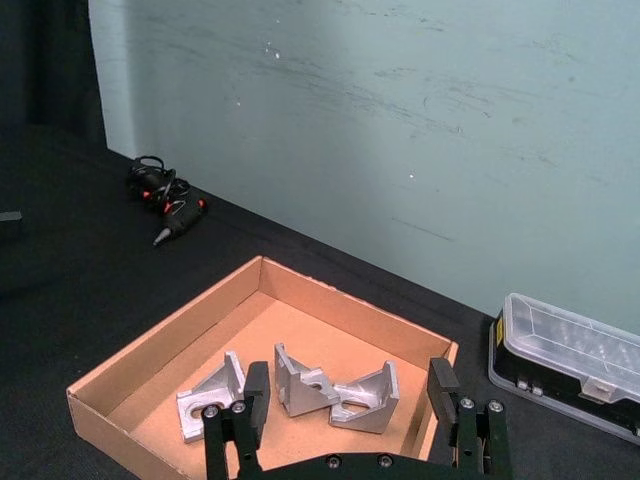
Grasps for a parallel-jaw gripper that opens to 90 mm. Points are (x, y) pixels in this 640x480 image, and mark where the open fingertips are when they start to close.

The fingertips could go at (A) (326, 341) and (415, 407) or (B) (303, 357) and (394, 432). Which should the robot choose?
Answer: B

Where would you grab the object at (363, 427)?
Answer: [[315, 344], [324, 442]]

